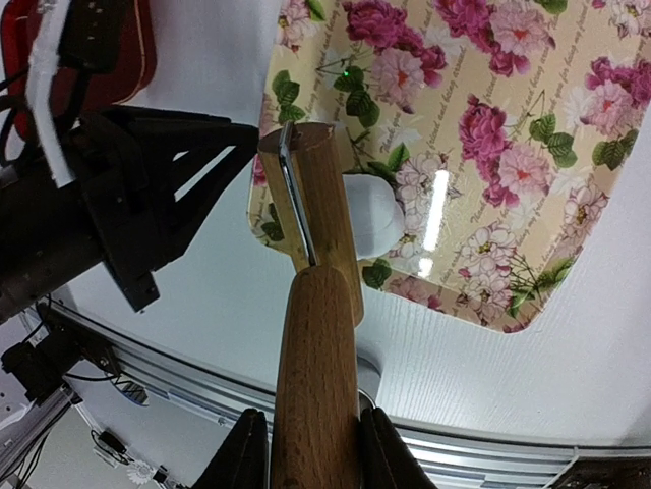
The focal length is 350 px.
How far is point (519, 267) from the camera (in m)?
0.206
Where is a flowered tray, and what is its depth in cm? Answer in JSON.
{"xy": [495, 111], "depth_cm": 16.9}
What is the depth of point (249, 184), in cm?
24.0
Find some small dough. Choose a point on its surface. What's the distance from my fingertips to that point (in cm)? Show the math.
Where the fingertips would meet: at (325, 420), depth ≈ 9.4 cm
Small dough: at (376, 213), depth ≈ 20.6 cm
Forward = object depth − fingertip depth = 20.6 − 9.4 = 11.2 cm
Right of the fingertips ≈ 3.3 cm
Down from the fingertips ≈ -7.0 cm
Straight-line distance = √(forward² + right² + down²) = √(11.2² + 3.3² + (-7.0)²) = 13.6 cm
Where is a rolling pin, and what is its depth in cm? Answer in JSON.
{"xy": [315, 418], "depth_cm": 8.3}
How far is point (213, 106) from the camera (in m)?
0.224
